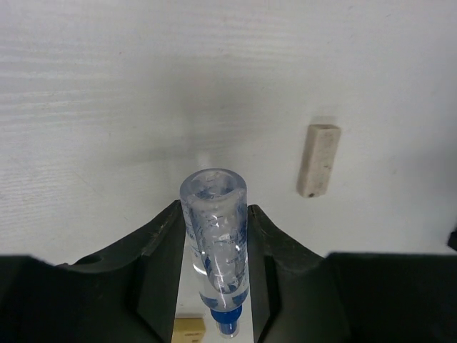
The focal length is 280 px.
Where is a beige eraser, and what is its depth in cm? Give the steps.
Position in the image: (323, 137)
Opposite edges: (311, 196), (325, 124)
Size in pixels = sqrt((325 - 311)^2 + (196 - 124)^2) = 73 px
Physical size ≈ 5.4 cm
Depth = focal length * physical size / size in pixels = 280 * 5.4 / 73 = 20.7 cm
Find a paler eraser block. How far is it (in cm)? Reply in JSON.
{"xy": [189, 330], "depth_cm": 23.4}
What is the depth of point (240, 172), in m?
0.19
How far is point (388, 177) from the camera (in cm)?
24.5
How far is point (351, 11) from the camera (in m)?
0.17
